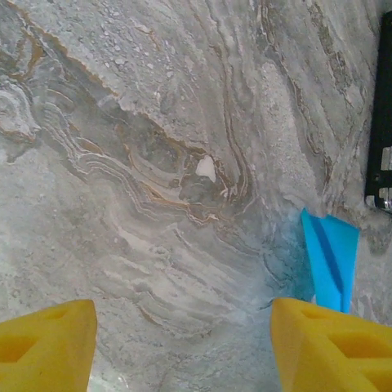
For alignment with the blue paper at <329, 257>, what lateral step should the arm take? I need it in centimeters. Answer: Right: 14.6 cm
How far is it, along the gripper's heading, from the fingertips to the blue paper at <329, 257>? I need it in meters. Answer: 0.191 m
